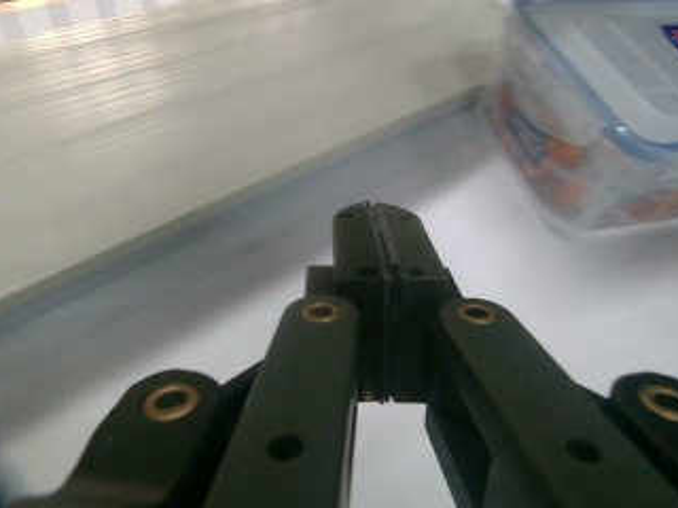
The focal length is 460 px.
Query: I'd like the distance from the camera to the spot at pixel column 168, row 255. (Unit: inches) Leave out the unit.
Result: 7.9
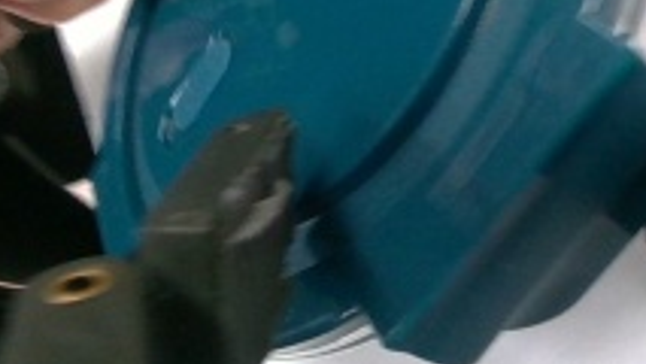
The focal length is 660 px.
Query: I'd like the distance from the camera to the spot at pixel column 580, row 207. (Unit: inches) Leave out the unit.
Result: 3.1
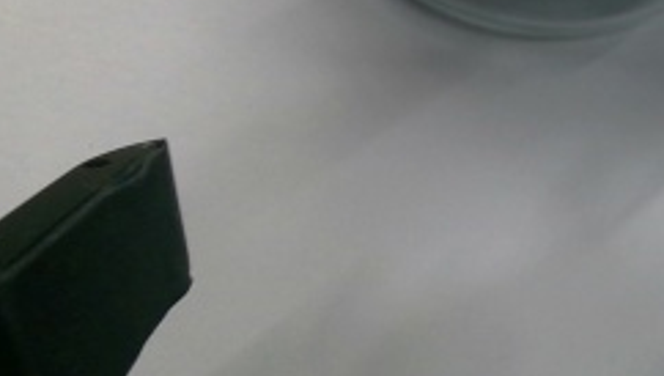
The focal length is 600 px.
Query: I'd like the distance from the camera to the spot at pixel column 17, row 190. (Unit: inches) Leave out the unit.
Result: 6.0
